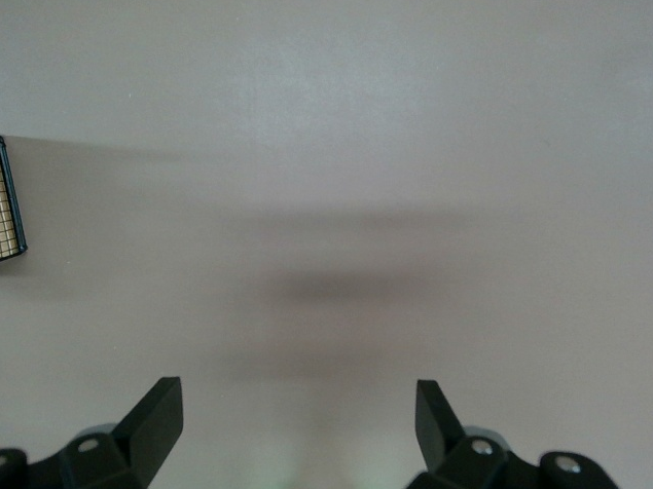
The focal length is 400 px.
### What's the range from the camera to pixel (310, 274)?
That's 54.5 cm.

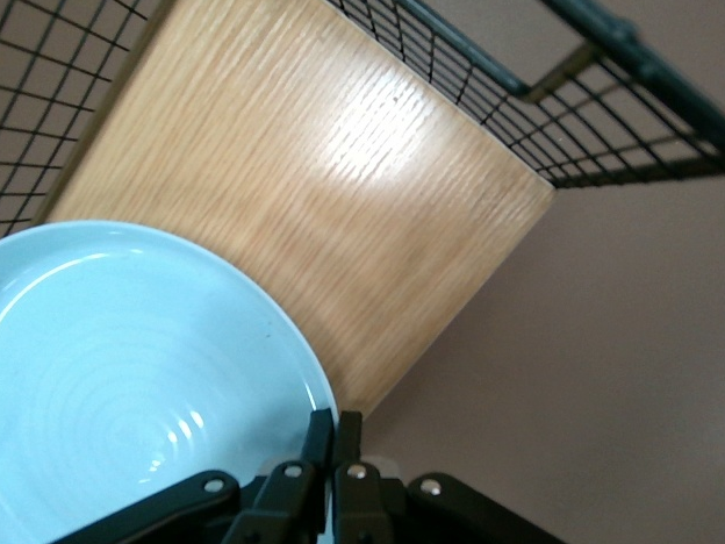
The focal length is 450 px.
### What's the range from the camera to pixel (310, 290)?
That's 16.5 cm.

